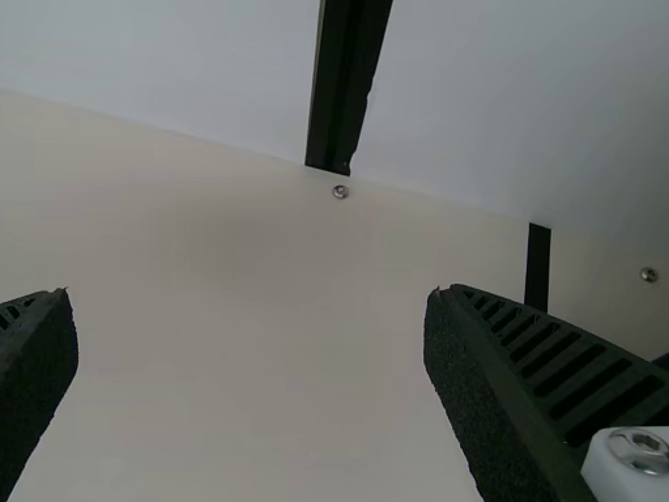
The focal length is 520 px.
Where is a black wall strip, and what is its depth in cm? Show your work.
Position in the image: (354, 59)
Edges: (315, 51), (376, 66)
Apparent span = √((376 - 315)² + (66 - 51)²) = 63 px
Real span ≈ 4.2 cm
Depth = focal length × real span / apparent span = 520 × 4.2 / 63 = 34.7 cm
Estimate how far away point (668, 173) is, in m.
0.345
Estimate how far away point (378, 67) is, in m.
0.339
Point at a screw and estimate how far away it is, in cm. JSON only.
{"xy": [341, 191], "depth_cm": 43.3}
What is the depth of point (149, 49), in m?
0.383
